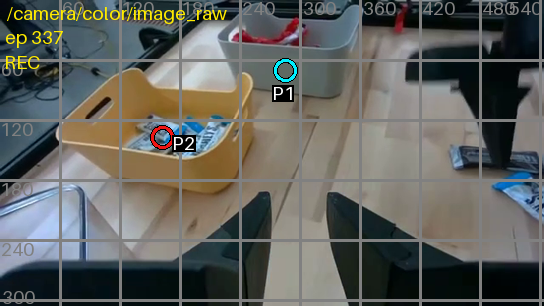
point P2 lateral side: left
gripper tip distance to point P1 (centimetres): 31.0
